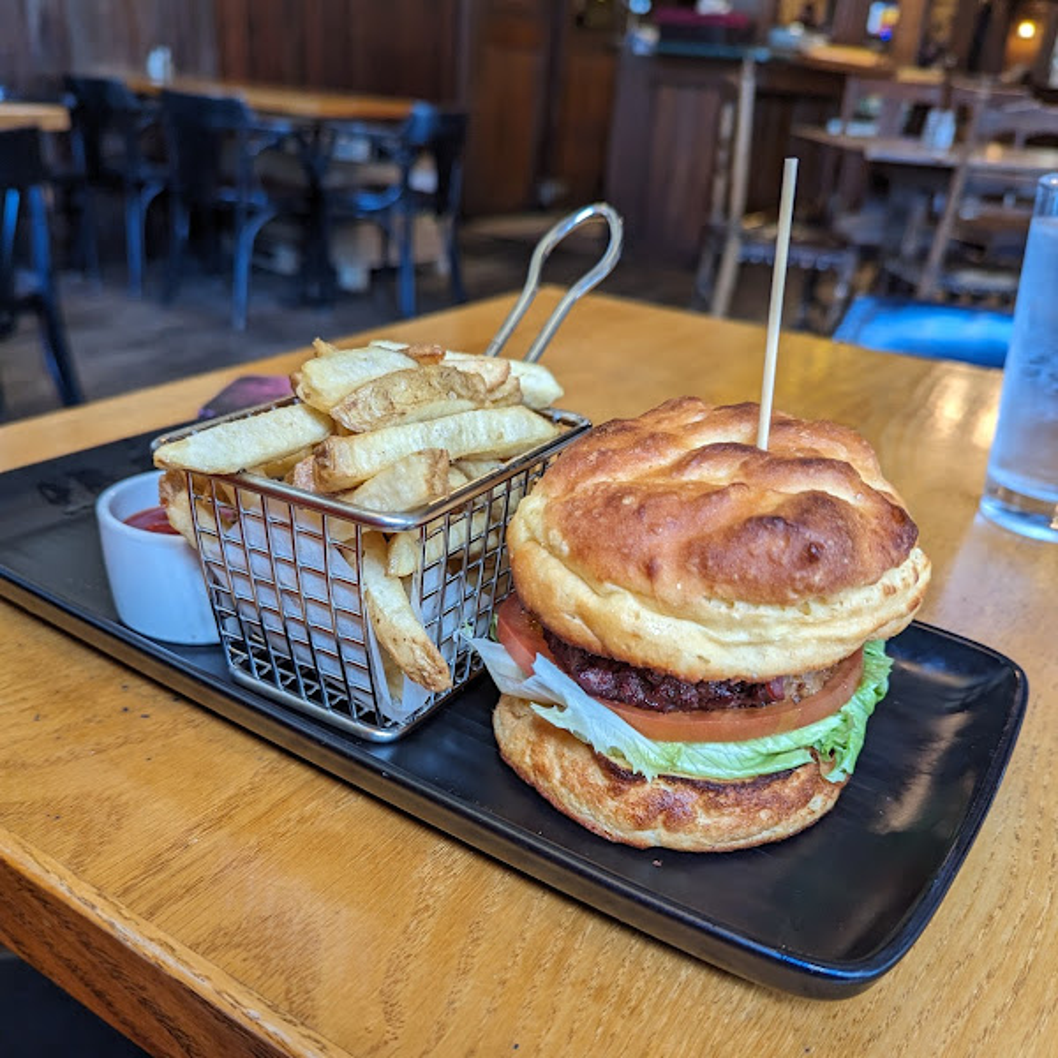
the burger @ (x=700, y=623) → the wooden skewer @ (x=778, y=304) length (millimeters):
100
the metal wire basket @ (x=320, y=565) depth value (millimeters):
428
pixel (x=1041, y=358) depth (millimeters):
600
camera range to the burger @ (x=700, y=623) (millimeters):
395
dist the french fry @ (x=431, y=434) to the tomato slice @ (x=697, y=722) (millimeters):
111
pixel (x=459, y=780) camera depth (millimeters):
421
depth to the tomato slice @ (x=697, y=722) (millimeters):
408
